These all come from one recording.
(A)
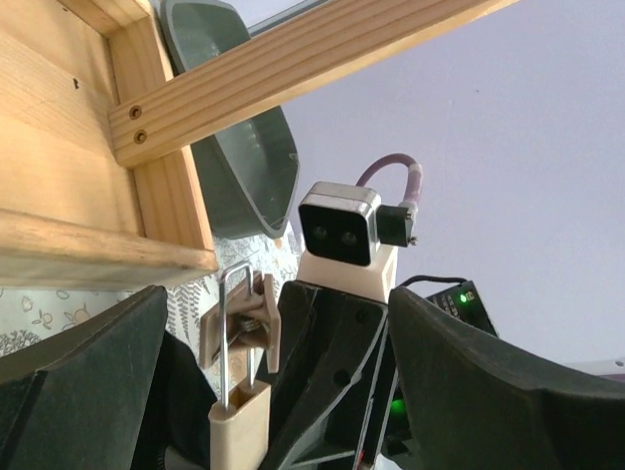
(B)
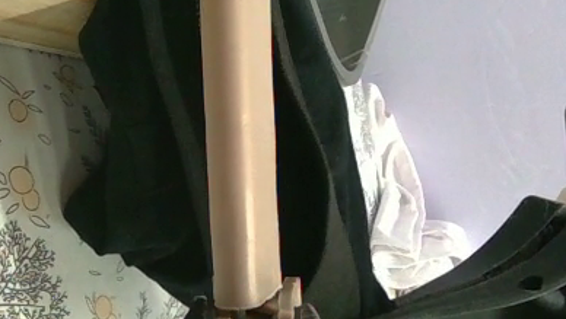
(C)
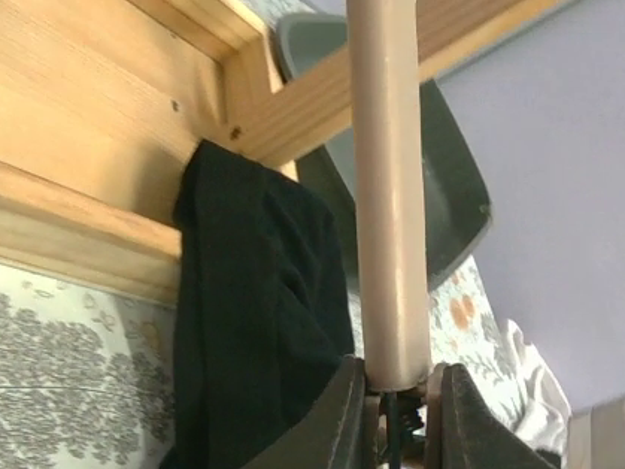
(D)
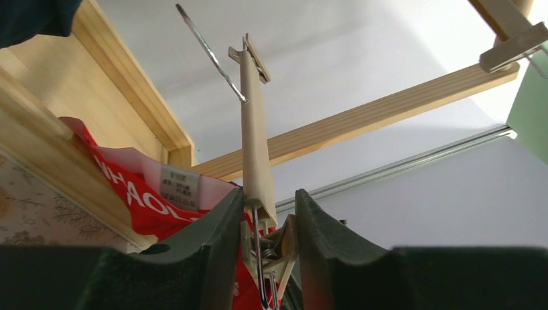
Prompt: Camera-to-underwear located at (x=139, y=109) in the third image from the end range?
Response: 7.8 inches

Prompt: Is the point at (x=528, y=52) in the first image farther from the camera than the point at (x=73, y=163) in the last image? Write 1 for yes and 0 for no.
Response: 1

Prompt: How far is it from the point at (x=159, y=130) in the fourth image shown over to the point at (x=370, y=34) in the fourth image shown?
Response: 18.6 inches

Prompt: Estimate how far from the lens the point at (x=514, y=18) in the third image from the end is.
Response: 28.8 inches

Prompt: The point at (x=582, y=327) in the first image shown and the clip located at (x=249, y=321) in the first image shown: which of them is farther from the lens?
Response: the point at (x=582, y=327) in the first image shown

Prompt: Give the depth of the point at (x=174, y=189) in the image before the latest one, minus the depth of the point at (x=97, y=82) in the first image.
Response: 4.2 inches

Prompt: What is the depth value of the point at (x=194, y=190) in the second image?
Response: 7.7 inches

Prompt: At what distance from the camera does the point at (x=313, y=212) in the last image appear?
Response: 4.3 inches

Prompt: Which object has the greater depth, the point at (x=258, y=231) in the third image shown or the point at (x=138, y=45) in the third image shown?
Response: the point at (x=138, y=45) in the third image shown

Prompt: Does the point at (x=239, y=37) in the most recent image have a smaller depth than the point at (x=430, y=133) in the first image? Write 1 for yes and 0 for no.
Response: 1

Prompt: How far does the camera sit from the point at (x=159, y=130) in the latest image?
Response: 20.4 inches

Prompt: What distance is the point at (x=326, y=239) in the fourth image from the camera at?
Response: 3.3 inches

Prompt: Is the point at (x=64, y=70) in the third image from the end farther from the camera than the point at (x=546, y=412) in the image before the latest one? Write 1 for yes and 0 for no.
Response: 0

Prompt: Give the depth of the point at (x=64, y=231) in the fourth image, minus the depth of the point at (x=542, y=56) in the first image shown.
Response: -18.8 inches

